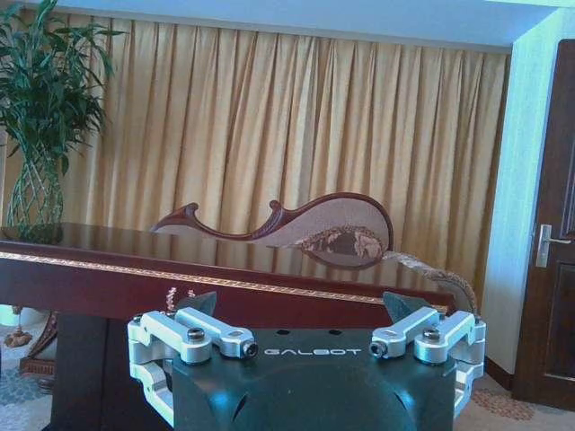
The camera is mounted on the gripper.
- In this picture, how far from the camera is the spot at (314, 90)? Tell me briefly.
- About 2.88 metres from the camera.
- does the spot at (445, 38) exceed 1.5 metres in distance from the camera
- yes
- Need the farther of the spot at (556, 235) and the spot at (306, 51) from the camera. Tell me briefly.
- The spot at (306, 51), it's more distant.
- Distance from camera to the spot at (296, 219): does it exceed 1 metre?
- yes
- For the log: distance between the spot at (445, 38) and the spot at (556, 235)? Tell me briefly.
- Roughly 1.57 metres in a straight line.
- What is the distance between the camera and the spot at (559, 150)? Tell me briefly.
- Roughly 1.91 metres from the viewpoint.
- Give me the range from the camera to the spot at (146, 165). Tell me briefly.
- About 2.95 metres from the camera.
- Distance of the spot at (559, 150) relative to the spot at (314, 90)? Tell me briefly.
- 1.73 metres
